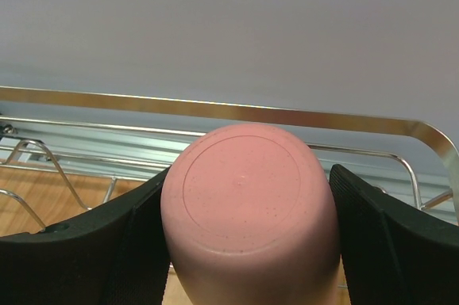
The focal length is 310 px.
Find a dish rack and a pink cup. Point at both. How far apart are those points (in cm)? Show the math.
Dish rack: at (28, 153), depth ≈ 28.6 cm
Pink cup: at (249, 216), depth ≈ 9.1 cm
Gap across the image ≈ 21.3 cm
Depth gap = 28.6 - 9.1 = 19.5 cm
Straight-line distance = √(gap across the image² + depth gap²) = √(21.3² + 19.5²) = 28.9 cm
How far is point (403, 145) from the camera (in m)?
0.269
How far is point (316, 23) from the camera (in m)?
0.190
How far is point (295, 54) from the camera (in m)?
0.213
